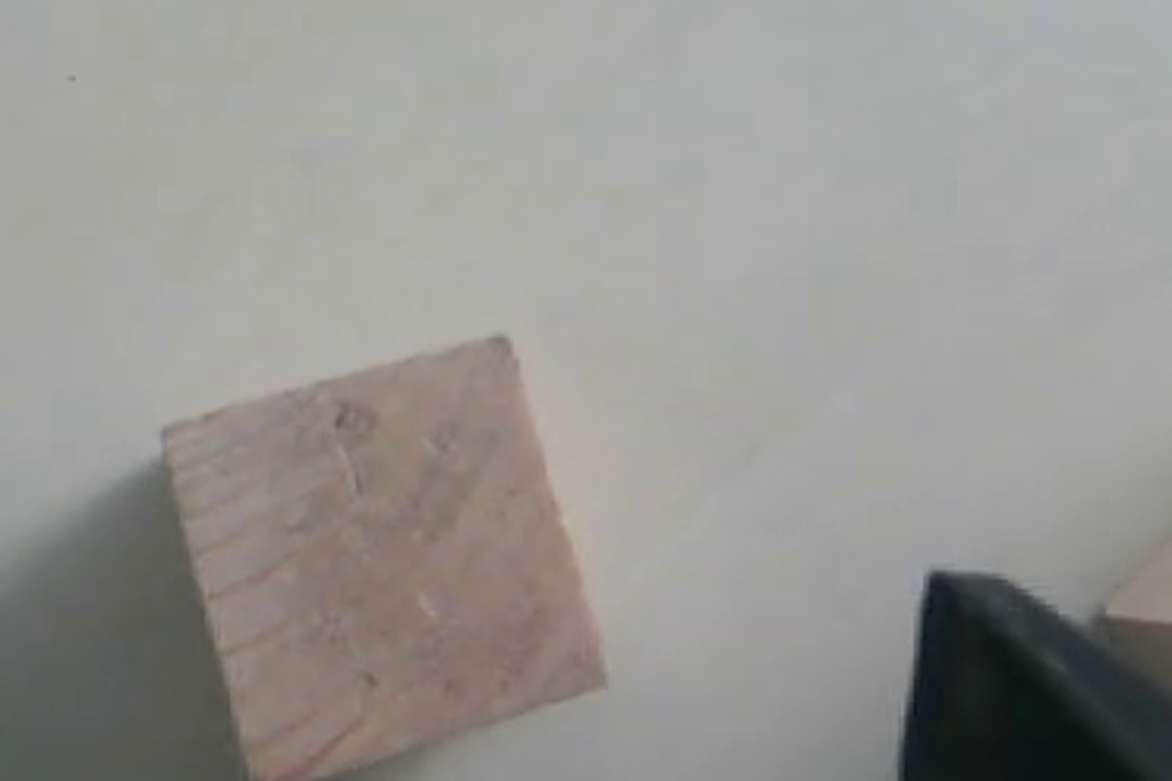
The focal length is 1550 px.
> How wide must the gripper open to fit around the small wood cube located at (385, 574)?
0.036 meters
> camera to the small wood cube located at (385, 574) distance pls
0.155 meters
